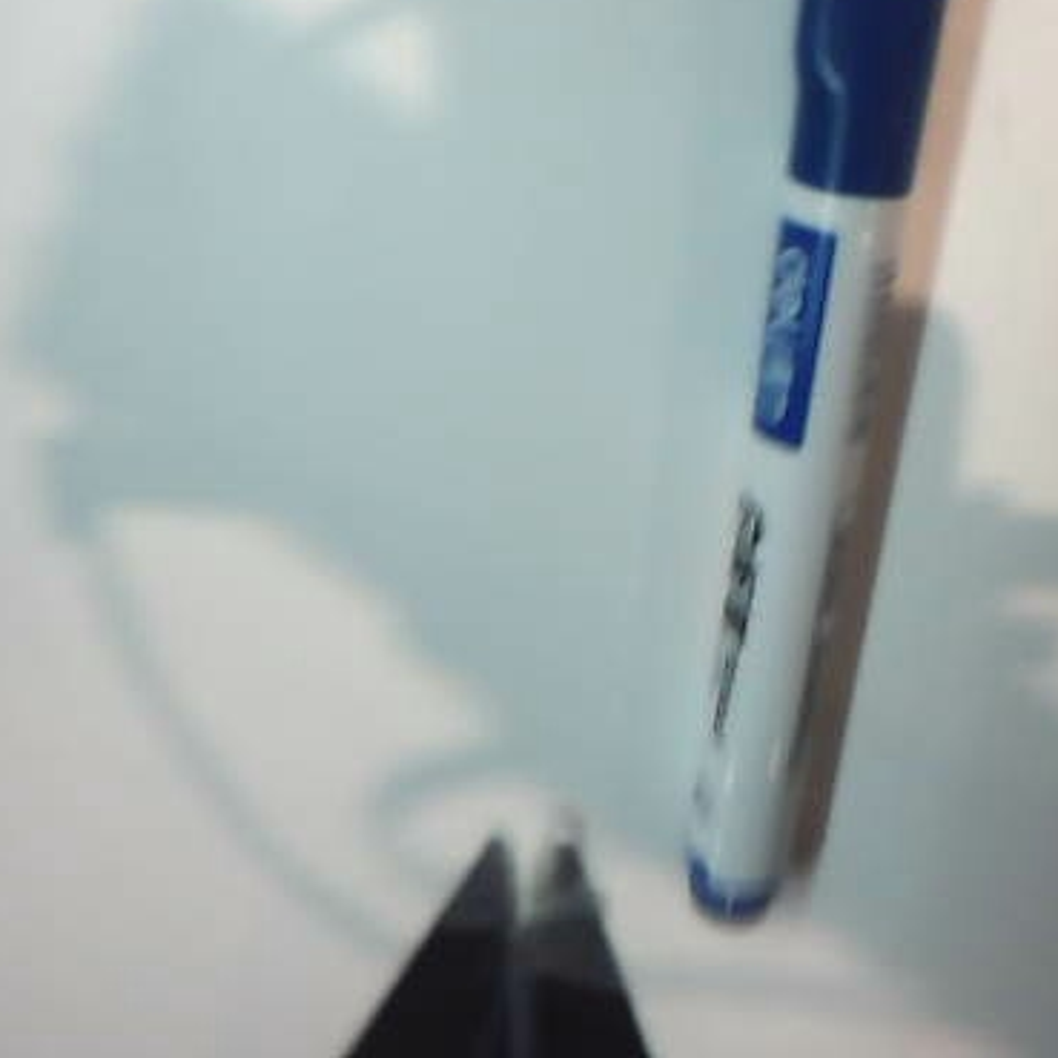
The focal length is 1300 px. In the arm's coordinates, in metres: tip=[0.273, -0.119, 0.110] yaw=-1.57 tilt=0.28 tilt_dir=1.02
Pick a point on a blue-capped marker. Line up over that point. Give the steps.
Blue-capped marker: pixel (815, 399)
Going straight down, the gripper lands at: (730, 460)
Error right in the picture ≈ 0.011 m
Error up in the picture ≈ 0.012 m
Picture right, in the arm's axes = (cos(yaw), sin(yaw)) = (cos(-1.57), sin(-1.57)) = (0.001, -1.000)
Picture up, in the arm's axes = (-sin(yaw), cos(yaw)) = (1.000, 0.001)
Move = error right × picture right + error up × picture up = 0.011 × (0.001, -1.000) + 0.012 × (1.000, 0.001) = (0.012, -0.011) m
New position = tip + move = (0.273, -0.119) + (0.012, -0.011) = (0.285, -0.130) m
Length of the move = √(0.012² + (-0.011)²) = 0.016 m
Lined up to begin with (within 0.02 m)? 0.016 < 0.02, so yes
